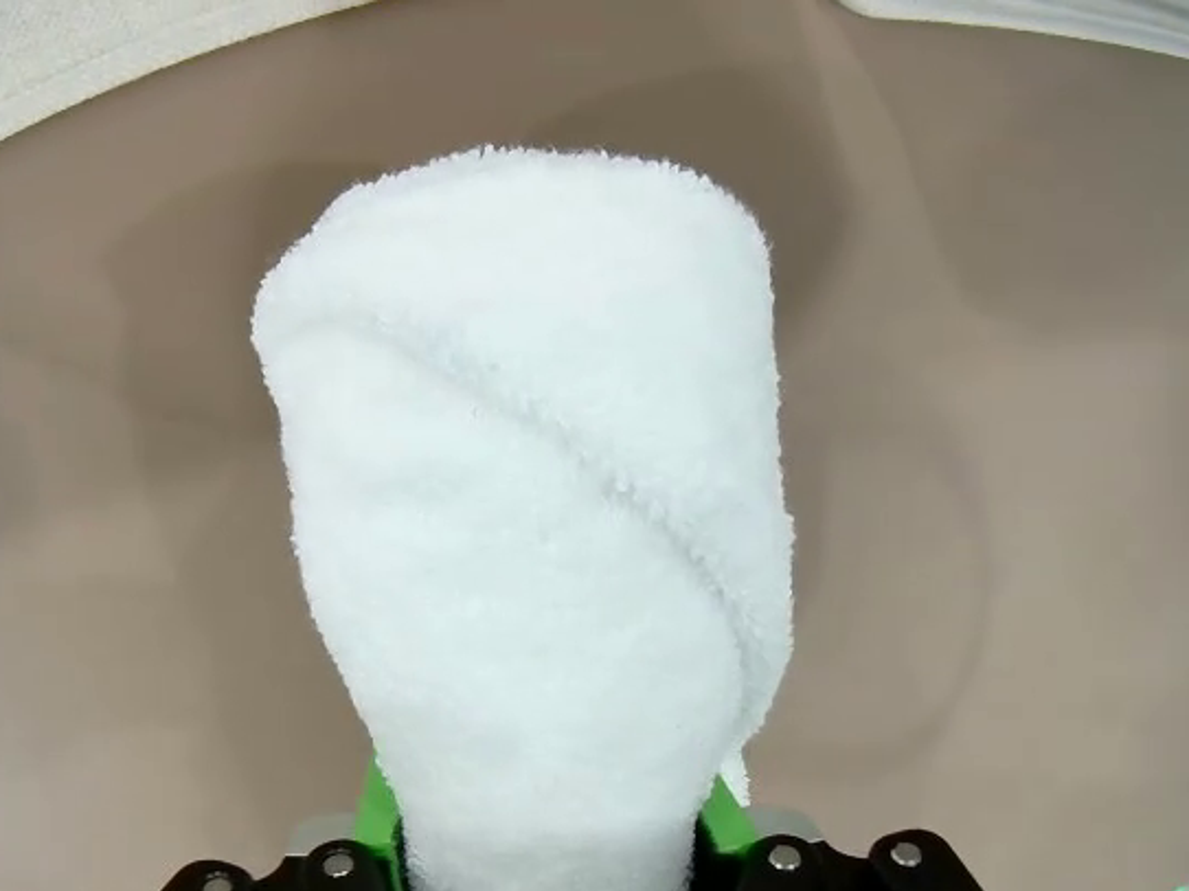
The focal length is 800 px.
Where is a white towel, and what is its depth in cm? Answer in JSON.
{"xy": [531, 551], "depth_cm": 9.0}
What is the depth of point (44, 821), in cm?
17.7
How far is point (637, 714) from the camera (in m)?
0.097
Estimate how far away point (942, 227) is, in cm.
16.4
